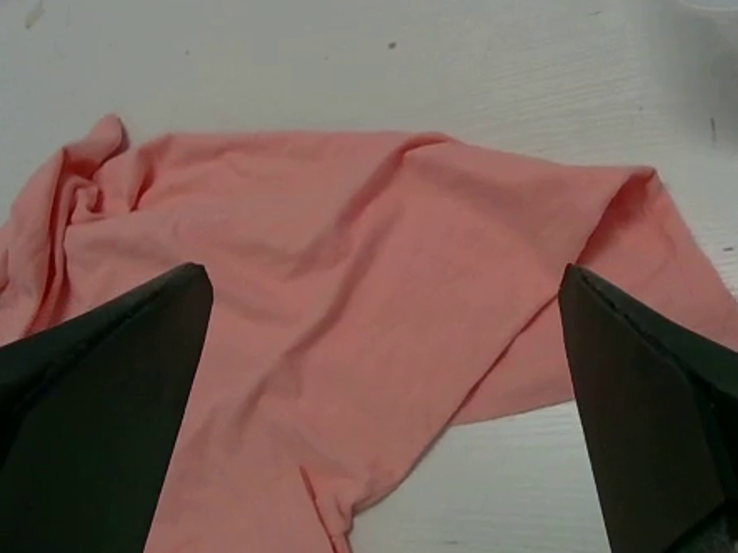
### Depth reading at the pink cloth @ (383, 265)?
About 41.1 cm

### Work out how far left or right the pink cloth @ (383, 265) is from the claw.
Left 1.2 cm

